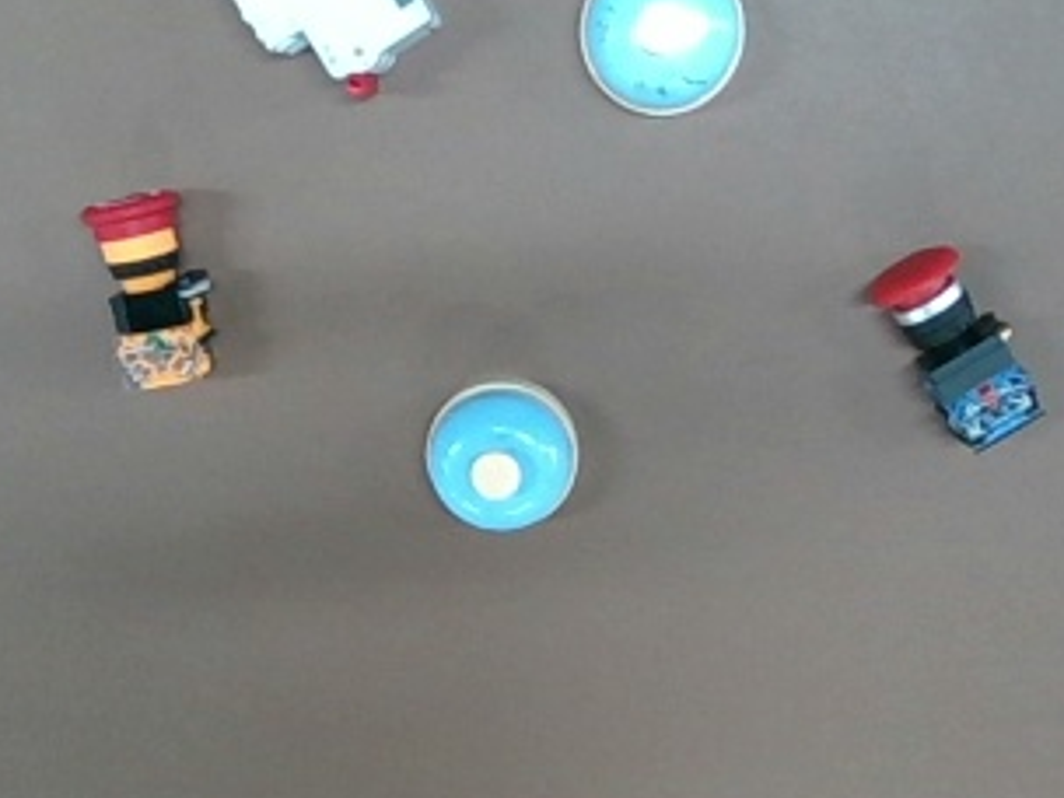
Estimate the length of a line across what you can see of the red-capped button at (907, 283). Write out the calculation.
Real span ≈ 3.6 cm
Opposite edges: (871, 302), (956, 260)
Apparent span = √((956 − 871)² + (302 − 260)²) = 95 px
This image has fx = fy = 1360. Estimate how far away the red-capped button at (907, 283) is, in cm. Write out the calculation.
Depth = focal length × real span ÷ apparent span = 1360 × 3.6 ÷ 95 = 51.5 cm
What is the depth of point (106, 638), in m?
0.610
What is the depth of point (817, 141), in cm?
54.5
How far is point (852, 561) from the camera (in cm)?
58.5
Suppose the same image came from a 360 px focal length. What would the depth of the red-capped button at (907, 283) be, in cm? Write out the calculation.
Depth = focal length × real span ÷ apparent span = 360 × 3.6 ÷ 95 = 13.6 cm
